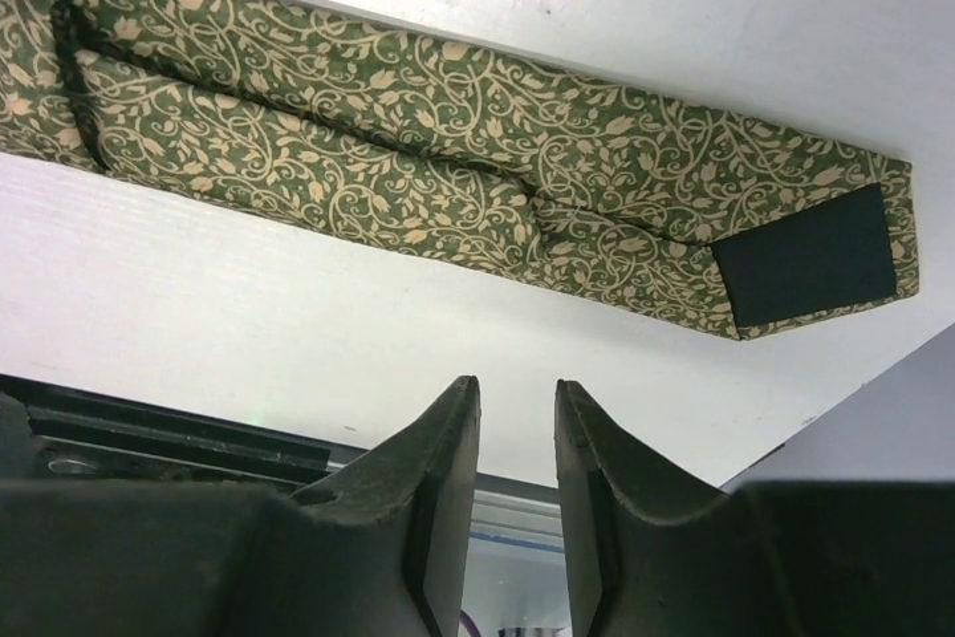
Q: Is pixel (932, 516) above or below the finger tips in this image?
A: below
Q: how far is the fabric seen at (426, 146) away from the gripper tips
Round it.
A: 7 centimeters
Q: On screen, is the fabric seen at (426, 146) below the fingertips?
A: no
